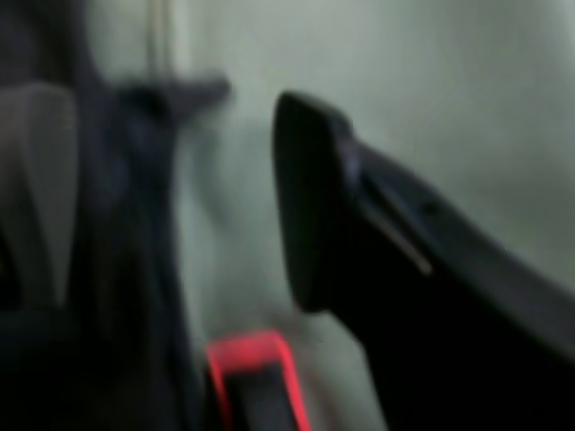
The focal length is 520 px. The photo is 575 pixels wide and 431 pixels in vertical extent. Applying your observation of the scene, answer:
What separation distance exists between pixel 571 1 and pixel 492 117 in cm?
6.2

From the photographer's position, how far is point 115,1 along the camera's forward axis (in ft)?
0.663

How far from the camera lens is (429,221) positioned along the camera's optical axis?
0.260ft

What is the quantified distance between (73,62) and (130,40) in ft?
0.083

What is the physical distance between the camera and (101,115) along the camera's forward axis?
185 millimetres

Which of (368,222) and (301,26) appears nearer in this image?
(368,222)

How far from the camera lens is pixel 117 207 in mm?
177

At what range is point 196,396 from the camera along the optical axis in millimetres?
176

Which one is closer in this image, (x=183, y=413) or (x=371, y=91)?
(x=183, y=413)

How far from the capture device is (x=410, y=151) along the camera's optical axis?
0.212 metres

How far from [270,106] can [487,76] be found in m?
0.087

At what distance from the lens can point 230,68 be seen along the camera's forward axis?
0.205m

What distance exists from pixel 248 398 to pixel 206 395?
23 mm

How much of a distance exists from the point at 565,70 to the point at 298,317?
143 millimetres

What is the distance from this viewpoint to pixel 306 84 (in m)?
0.210

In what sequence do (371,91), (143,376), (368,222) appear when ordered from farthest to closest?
(371,91)
(143,376)
(368,222)

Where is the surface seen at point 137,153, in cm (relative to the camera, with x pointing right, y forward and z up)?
(-5.5, 18.4, 2.2)

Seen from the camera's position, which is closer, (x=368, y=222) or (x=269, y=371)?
(x=368, y=222)

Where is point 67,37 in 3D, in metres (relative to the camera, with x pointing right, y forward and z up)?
(-0.089, 0.193, 0.072)

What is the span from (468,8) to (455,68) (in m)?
0.028

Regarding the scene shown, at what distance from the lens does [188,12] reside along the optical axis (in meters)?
0.206

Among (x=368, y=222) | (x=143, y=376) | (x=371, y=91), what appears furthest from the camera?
(x=371, y=91)

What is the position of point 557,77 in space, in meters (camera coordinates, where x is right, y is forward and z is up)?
(0.102, 0.226, 0.055)
